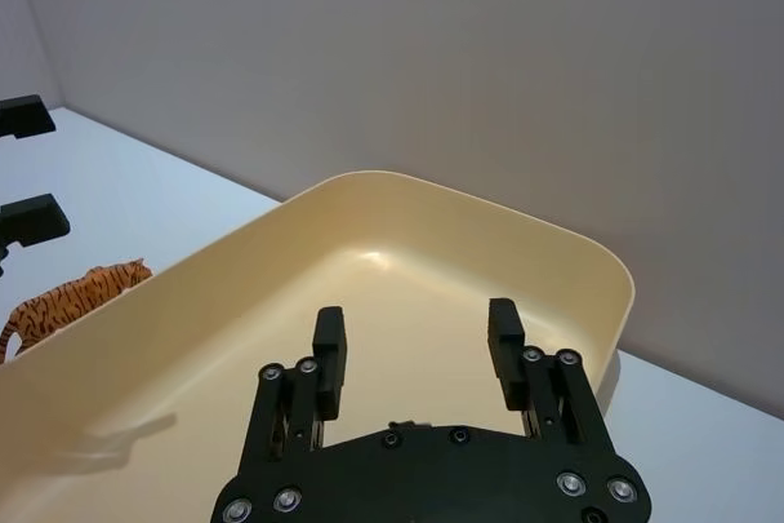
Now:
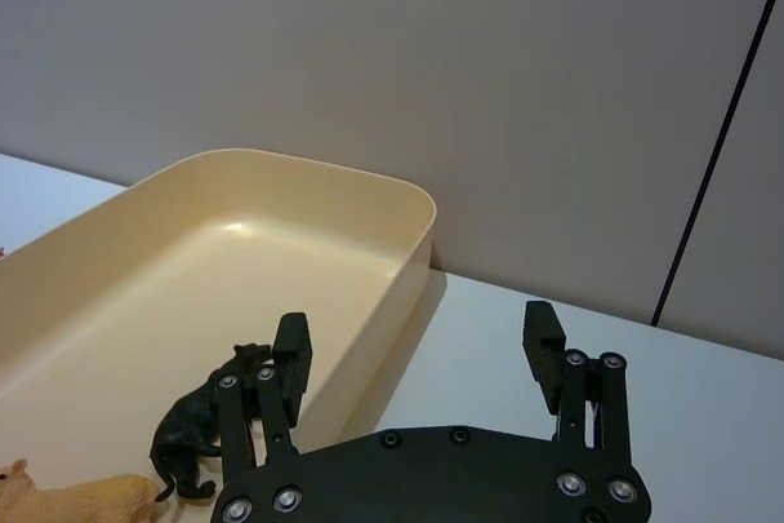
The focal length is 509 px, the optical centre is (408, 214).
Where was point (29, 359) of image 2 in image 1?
[155, 390]
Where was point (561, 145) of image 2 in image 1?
out of view
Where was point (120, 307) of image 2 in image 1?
[249, 339]
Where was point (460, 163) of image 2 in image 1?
[667, 227]
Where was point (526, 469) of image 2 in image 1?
on the gripper
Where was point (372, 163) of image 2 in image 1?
[547, 210]
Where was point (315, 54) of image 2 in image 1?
[501, 77]
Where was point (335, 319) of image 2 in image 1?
[488, 394]
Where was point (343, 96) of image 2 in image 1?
[527, 129]
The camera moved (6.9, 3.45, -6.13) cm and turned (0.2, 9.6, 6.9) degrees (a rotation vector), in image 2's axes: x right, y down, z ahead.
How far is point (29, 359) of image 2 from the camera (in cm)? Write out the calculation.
Same point in image 1: (155, 390)
Lens distortion: small
With the camera's turn undone = (155, 390) rotated by (-0.2, -9.6, -6.9) degrees = (64, 448)
Disparity in y = 448 - 359 = 89 px
Pixels from centre = 448 - 214 = 234 px
Depth = (focal length * move down - pixels from centre * move ahead) / disparity = (509 * 3.45 - 234 * (-6.13)) / 89 = (1756.05 - (-1434.42)) / 89 = 3190.47 / 89 = 35.8 cm
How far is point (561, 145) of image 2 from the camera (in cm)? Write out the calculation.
Same point in image 1: out of view, so can't triangulate
Estimated depth ~ 37.4 cm
